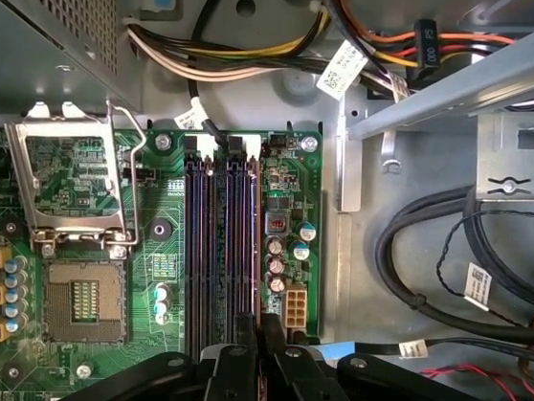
need width of the empty processor socket
around 4.0cm
